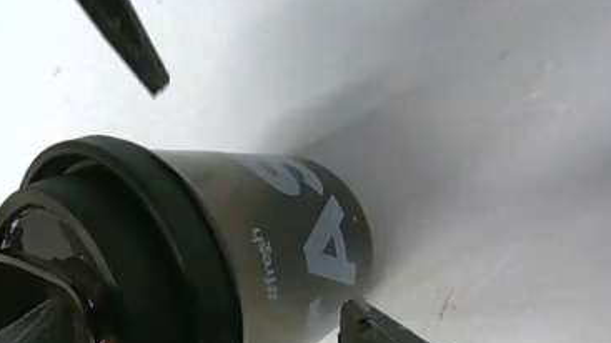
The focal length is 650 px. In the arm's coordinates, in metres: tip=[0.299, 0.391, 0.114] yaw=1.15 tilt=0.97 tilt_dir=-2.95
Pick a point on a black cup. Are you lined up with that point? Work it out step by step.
Black cup: at (205, 267)
Going straight down, the gripper lands at: (214, 308)
Offset right in the picture ~ 0.000 m
Offset up in the picture ~ 0.011 m
Picture right, in the arm's axes = (cos(yaw), sin(yaw)) = (cos(1.15), sin(1.15)) = (0.408, 0.913)
Picture up, in the arm's axes = (-sin(yaw), cos(yaw)) = (-0.913, 0.408)
Move = offset right * picture right + offset up * picture up = 0.000 * (0.408, 0.913) + 0.011 * (-0.913, 0.408) = (-0.010, 0.004) m
Goal = tip + move = (0.299, 0.391) + (-0.010, 0.004) = (0.289, 0.395) m
Distance to move = sqrt((-0.010)**2 + 0.004**2) = 0.011 m
Lined up (within 0.02 m)? 0.011 < 0.02, so yes
